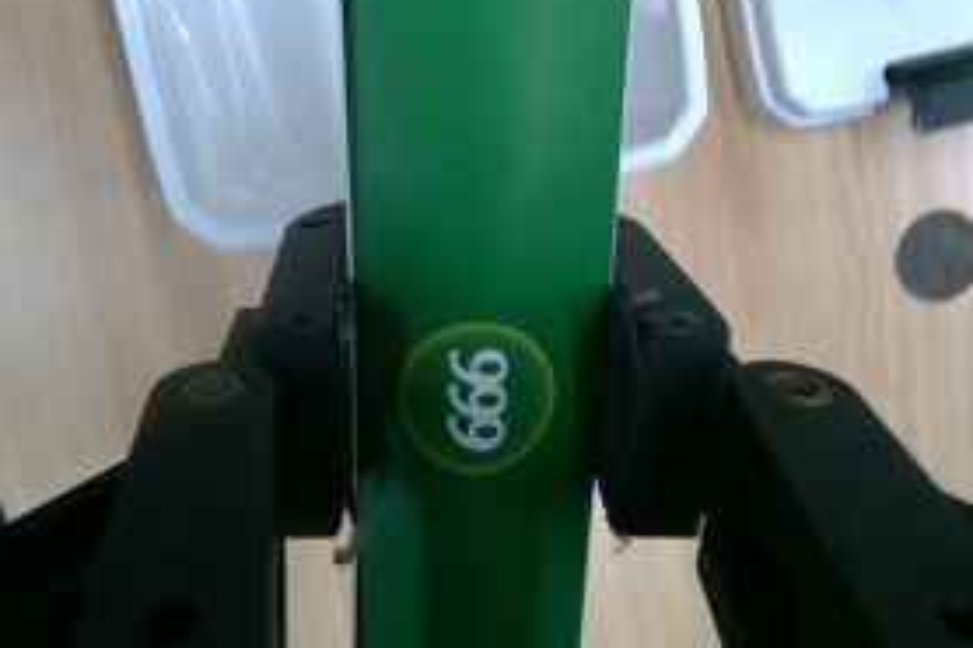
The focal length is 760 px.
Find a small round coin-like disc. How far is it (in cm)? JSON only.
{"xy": [943, 257], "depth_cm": 40.0}
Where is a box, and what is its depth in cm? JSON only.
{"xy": [481, 159], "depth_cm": 8.1}
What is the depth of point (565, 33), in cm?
7.8
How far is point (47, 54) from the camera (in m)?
0.350
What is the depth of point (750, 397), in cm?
7.2
